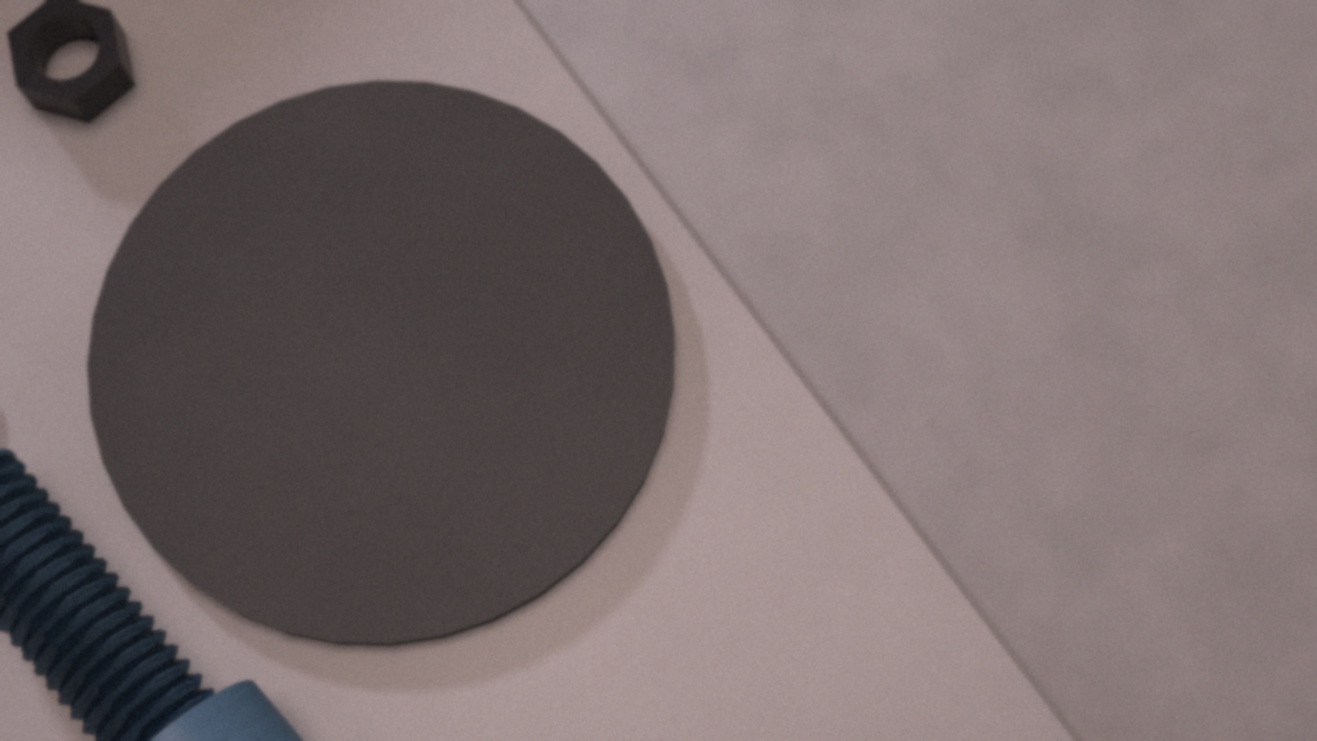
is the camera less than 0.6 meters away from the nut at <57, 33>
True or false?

true

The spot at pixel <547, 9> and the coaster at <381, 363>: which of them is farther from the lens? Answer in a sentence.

The farther one is the spot at pixel <547, 9>.

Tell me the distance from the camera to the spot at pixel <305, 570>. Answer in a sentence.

The spot at pixel <305, 570> sits about 0.302 meters away.

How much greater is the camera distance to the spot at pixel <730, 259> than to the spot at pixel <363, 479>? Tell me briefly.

Around 0.672 meters deeper.

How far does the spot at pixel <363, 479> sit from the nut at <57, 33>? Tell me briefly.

0.104 meters

